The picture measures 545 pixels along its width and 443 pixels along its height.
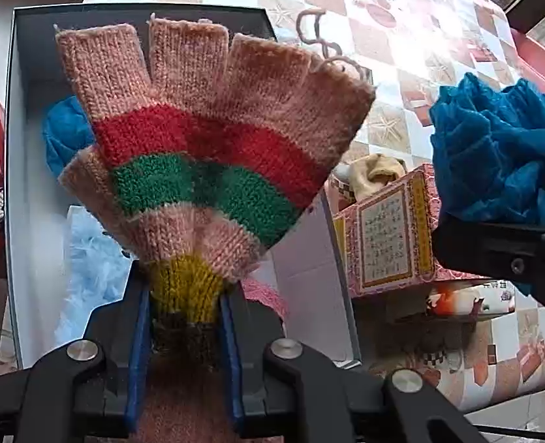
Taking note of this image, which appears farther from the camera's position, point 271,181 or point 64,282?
point 64,282

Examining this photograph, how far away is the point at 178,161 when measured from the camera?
0.106 meters

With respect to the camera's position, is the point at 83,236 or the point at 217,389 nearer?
the point at 217,389

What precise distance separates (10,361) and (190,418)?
0.212 m

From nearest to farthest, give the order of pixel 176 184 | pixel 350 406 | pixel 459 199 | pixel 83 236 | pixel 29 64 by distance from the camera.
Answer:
pixel 350 406, pixel 176 184, pixel 459 199, pixel 83 236, pixel 29 64

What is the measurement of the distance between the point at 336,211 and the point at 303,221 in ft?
0.335

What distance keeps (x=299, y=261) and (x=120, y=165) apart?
0.744ft

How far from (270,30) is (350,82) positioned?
0.749 ft

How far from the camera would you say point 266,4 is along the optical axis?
17.01 inches

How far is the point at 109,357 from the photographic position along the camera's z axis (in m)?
0.077

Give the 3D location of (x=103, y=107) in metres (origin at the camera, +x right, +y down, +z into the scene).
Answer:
(-0.044, -0.030, 0.097)

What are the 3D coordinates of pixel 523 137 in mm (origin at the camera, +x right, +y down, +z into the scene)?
(88, -24, 116)

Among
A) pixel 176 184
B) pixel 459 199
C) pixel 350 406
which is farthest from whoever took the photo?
pixel 459 199

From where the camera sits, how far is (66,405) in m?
0.061

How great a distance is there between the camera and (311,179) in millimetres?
108

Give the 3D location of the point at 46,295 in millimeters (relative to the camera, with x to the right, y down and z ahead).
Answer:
(-167, 61, 265)

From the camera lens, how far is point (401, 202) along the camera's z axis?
0.270 m

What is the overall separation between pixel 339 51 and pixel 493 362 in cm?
43.1

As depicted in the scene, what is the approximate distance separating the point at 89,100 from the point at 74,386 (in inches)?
2.85

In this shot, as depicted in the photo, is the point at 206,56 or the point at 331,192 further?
the point at 331,192

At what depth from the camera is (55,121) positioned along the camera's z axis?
0.257 metres

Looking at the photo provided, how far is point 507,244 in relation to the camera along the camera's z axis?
0.374 feet

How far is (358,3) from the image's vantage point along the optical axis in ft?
1.647
